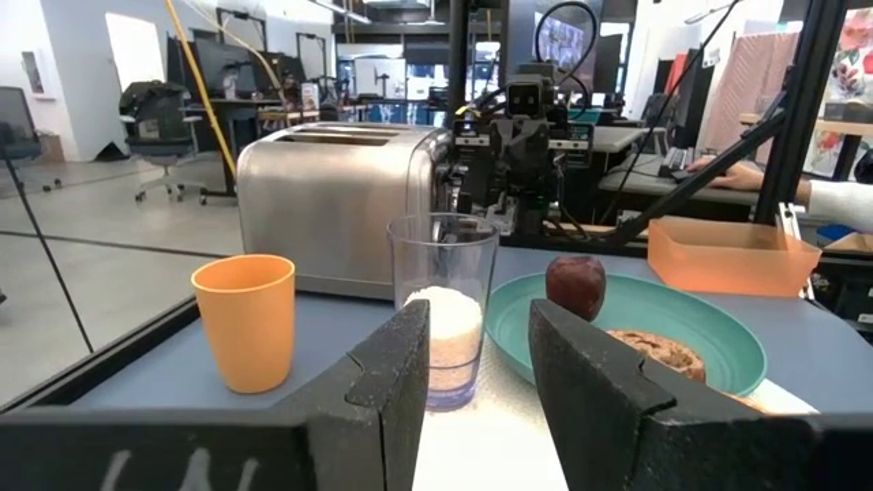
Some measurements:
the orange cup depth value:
0.349 m
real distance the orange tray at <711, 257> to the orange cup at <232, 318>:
0.593 m
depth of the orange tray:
0.600 m
